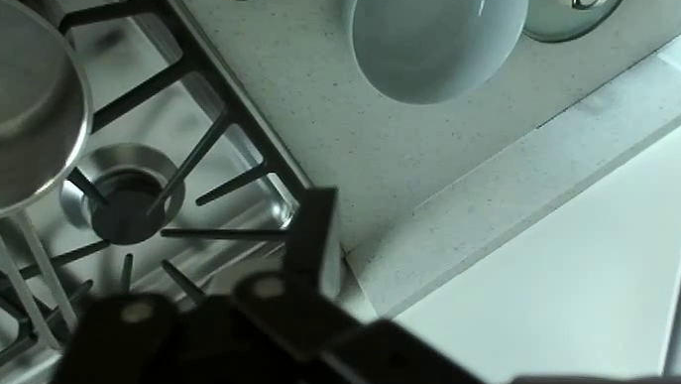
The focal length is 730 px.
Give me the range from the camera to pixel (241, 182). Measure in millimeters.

~702 mm

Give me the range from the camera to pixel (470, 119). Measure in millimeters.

~795 mm

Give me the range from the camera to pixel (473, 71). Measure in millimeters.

~689 mm

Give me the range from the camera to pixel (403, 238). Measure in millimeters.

~819 mm

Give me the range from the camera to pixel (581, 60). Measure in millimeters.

~801 mm

